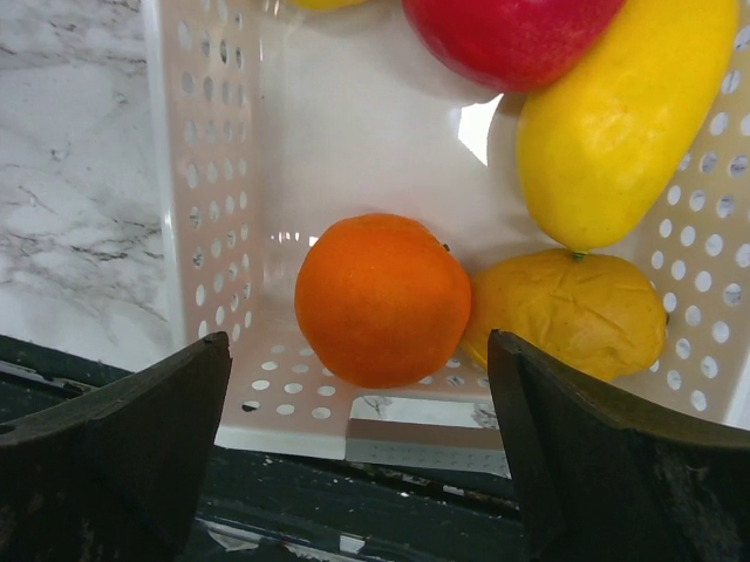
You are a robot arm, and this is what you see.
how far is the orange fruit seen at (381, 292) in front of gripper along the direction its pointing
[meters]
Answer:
0.027 m
